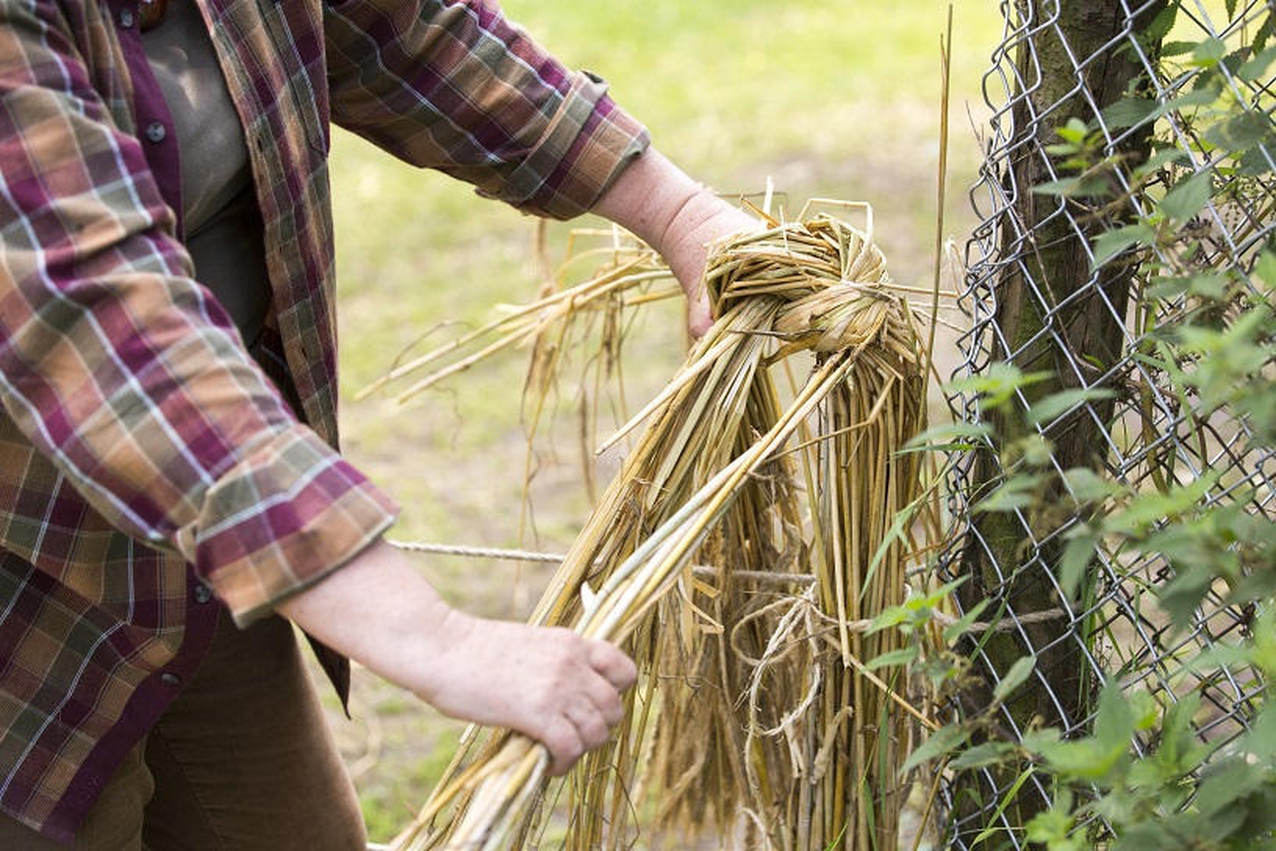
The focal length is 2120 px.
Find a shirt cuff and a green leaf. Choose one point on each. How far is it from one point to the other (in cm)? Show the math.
Shirt cuff: pixel (283, 523), depth ≈ 135.9 cm
Green leaf: pixel (1065, 402), depth ≈ 139.7 cm
Gap across the image ≈ 51.6 cm
Depth gap = 139.7 - 135.9 = 3.8 cm
Straight-line distance = √(gap across the image² + depth gap²) = √(51.6² + 3.8²) = 51.7 cm
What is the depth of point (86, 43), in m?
1.430
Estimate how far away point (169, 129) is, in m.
1.504
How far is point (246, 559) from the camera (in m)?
1.359
